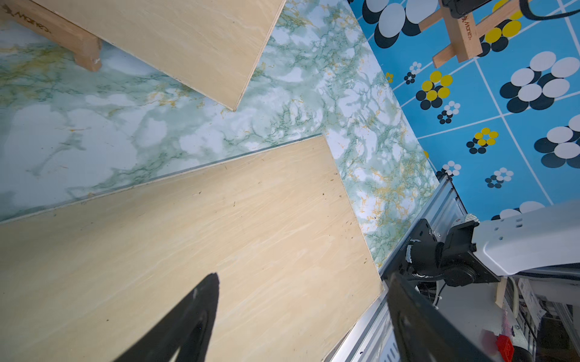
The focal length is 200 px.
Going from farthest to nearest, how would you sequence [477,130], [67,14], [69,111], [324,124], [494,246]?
[477,130] → [324,124] → [494,246] → [69,111] → [67,14]

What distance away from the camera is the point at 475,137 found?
54.6cm

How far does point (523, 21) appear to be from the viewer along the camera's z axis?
16.35 inches

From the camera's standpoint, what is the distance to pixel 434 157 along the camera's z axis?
63.8 centimetres

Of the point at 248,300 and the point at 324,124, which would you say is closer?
the point at 248,300

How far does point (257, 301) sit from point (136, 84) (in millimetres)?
309

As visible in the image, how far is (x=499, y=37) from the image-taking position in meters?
0.447

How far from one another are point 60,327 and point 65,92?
223 mm

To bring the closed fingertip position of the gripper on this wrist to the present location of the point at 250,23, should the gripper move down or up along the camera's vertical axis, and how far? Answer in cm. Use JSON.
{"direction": "up", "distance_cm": 19.1}

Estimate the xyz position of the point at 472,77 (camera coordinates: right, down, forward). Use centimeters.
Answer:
(42.8, -21.5, 50.4)

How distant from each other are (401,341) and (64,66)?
387mm

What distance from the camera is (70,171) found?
21.4cm

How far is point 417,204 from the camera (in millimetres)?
519

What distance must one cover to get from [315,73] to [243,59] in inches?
9.87

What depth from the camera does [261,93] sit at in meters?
0.361

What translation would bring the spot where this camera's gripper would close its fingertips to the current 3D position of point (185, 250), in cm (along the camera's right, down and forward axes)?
(-13.7, 3.9, 14.7)

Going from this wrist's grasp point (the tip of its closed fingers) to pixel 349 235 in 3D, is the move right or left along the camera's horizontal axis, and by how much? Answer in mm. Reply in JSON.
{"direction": "right", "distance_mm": 92}

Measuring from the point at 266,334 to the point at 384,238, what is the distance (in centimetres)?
28.3

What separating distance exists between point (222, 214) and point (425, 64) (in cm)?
62.9

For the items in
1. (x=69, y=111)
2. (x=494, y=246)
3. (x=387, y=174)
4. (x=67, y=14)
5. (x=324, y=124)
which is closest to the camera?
(x=67, y=14)

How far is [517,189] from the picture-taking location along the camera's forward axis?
1.721 ft

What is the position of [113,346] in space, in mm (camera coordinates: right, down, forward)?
(-179, 159, 195)

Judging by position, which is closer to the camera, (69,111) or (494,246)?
(69,111)

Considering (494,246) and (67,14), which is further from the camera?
(494,246)

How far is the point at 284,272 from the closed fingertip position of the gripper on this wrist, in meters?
0.221

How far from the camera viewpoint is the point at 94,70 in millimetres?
243

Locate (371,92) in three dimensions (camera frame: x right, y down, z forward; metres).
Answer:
(0.189, -0.193, 0.537)
